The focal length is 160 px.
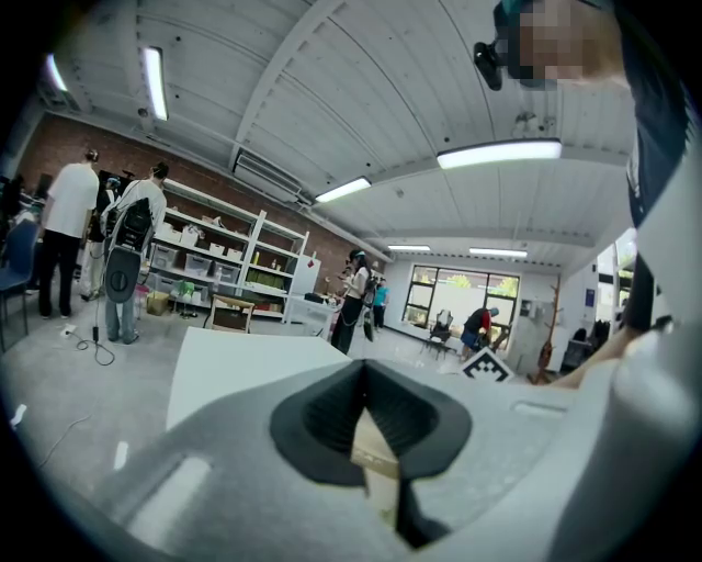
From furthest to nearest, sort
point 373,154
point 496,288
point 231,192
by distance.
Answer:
point 496,288 > point 231,192 > point 373,154

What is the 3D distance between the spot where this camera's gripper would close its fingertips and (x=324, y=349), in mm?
680

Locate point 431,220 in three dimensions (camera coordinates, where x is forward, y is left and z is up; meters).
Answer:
(3.172, -1.608, 1.255)

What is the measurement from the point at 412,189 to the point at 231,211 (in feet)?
10.263

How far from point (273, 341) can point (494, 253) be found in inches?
154.52

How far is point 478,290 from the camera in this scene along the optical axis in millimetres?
4042

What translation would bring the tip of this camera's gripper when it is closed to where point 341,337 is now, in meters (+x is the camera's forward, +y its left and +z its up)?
(1.855, 0.167, -0.654)

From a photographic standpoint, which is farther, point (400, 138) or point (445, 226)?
point (445, 226)

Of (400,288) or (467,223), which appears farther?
(400,288)

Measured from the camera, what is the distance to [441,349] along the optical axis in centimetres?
398.9

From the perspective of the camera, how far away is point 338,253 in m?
4.513

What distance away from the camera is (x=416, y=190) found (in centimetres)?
242.3

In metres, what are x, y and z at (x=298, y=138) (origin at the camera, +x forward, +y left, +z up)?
(1.853, 0.785, 1.992)

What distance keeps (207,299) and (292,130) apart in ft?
9.382

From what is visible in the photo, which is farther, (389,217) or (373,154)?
(389,217)

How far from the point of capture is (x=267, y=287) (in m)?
2.924

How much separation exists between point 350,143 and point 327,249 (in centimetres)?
272.6

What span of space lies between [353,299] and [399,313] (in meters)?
3.225

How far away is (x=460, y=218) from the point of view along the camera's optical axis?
2.782 metres

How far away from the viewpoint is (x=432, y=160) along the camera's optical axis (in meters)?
1.699

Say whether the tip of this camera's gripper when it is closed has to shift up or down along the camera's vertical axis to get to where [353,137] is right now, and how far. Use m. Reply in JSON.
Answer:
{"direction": "up", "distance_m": 1.855}

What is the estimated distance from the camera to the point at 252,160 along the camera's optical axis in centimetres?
215.8

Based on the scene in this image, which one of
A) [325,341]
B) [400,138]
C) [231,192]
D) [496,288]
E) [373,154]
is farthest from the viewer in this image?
[496,288]

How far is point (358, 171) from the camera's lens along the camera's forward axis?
2.369 meters

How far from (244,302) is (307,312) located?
949 mm

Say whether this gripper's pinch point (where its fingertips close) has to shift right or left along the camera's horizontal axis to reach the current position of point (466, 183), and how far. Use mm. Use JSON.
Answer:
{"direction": "right", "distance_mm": 1584}

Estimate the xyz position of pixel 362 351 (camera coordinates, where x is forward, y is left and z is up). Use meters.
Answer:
(2.912, -0.146, -1.328)
